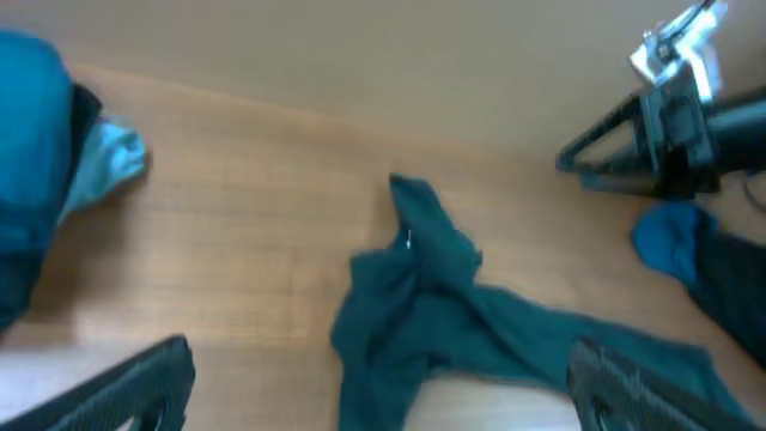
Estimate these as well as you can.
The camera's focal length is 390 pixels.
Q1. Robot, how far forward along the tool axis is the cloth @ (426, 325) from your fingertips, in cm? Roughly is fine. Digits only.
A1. 21

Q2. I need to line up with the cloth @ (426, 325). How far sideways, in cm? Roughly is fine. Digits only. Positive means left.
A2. -4

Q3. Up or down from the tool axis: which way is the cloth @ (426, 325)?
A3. down

